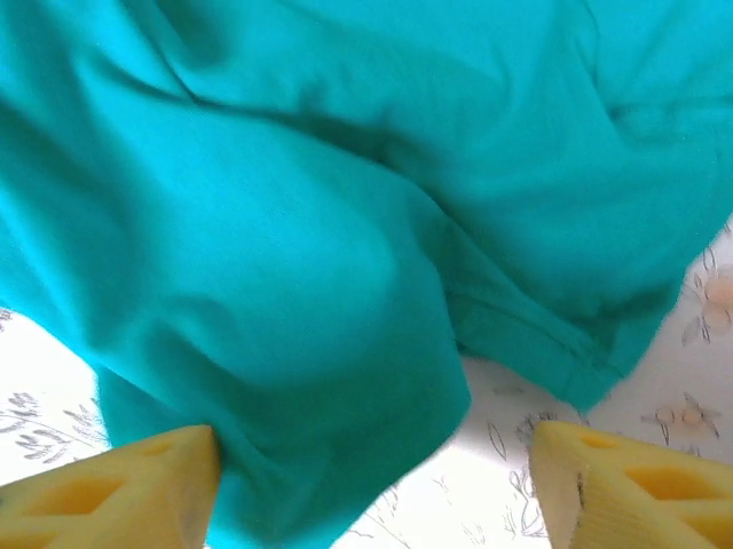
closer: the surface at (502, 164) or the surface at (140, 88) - the surface at (140, 88)
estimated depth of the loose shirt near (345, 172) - 12.0 cm
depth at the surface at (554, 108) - 15.6 cm
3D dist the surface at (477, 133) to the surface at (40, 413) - 21.4 cm
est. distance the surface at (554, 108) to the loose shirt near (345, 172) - 8.6 cm
